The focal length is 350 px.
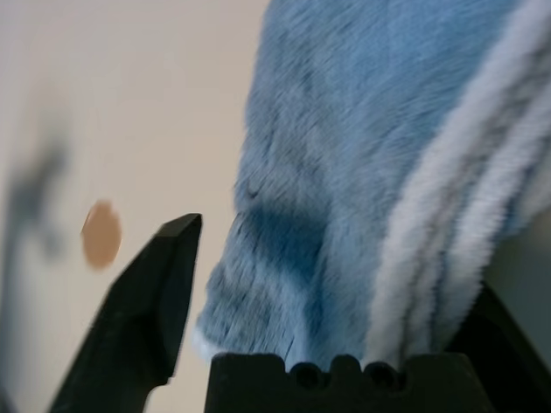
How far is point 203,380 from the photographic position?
201mm

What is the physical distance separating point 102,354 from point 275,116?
10.8 centimetres

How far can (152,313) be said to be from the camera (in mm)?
76

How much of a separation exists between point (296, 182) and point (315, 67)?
45 mm

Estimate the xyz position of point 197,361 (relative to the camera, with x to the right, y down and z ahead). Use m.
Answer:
(-0.047, 0.093, 0.205)

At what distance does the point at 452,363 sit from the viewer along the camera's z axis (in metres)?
0.065

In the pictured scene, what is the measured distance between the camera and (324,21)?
13.2cm

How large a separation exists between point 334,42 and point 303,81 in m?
0.018

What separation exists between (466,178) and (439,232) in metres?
0.015

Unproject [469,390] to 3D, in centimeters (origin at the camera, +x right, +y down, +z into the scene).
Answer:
(3.5, 3.3, 6.2)

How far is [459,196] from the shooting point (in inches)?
3.49

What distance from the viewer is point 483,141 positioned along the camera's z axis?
0.278 feet

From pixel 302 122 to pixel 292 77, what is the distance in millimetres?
20

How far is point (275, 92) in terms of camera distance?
14.5 centimetres

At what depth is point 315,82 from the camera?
0.439 ft

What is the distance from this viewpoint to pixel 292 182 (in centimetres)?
13.6

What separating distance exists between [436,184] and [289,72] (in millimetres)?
80

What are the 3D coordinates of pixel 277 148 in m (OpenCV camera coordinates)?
(0.001, -0.024, 0.141)
